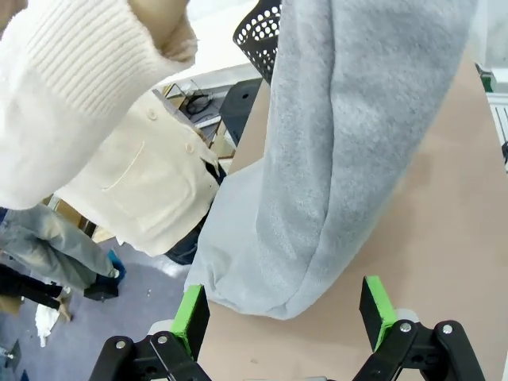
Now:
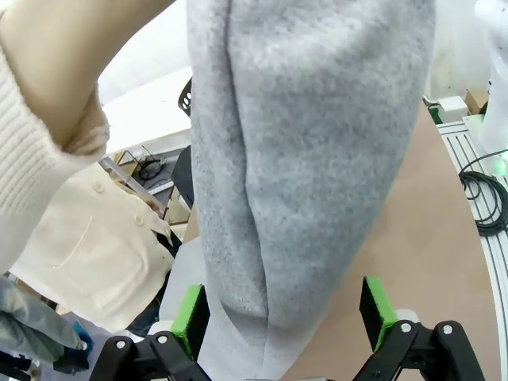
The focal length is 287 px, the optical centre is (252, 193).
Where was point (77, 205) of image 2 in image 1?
[131, 130]
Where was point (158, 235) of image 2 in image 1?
[207, 164]
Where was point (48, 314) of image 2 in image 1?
[84, 242]
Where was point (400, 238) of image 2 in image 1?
[440, 194]
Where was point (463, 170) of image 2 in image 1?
[506, 143]
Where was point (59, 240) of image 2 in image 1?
[111, 163]
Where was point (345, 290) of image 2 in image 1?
[383, 234]
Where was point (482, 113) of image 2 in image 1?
out of view
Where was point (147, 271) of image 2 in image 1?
[194, 196]
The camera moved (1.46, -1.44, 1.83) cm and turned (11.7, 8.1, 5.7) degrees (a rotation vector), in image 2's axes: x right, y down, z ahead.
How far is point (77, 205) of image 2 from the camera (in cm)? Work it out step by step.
In image 1: (131, 130)
Lens distortion: too large to triangulate
Estimated depth ~ 44.9 cm
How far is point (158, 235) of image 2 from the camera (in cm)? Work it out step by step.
In image 1: (207, 164)
Lens distortion: small
Corrected for the turn = (207, 164) rotated by (-11.7, -8.1, -5.7) degrees = (164, 230)
Parallax in x = 164 - 158 = 6 px, too small to triangulate
Estimated depth ~ 63.9 cm
